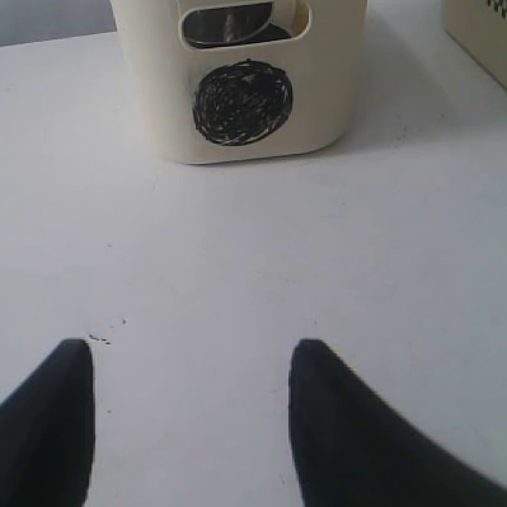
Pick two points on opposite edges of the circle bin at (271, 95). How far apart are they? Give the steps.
Actual size: about 15.5 cm
Edges: (123, 52), (360, 52)
Size in pixels = 360 - 123 = 237 px
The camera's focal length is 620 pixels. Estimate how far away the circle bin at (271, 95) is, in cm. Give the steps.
Depth = focal length * actual size / size in pixels = 620 * 15.5 / 237 = 40.5 cm
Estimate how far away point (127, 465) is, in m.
0.271
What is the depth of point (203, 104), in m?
0.410
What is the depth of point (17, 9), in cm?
73.7
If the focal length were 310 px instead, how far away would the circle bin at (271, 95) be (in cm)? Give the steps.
Depth = focal length * actual size / size in pixels = 310 * 15.5 / 237 = 20.3 cm
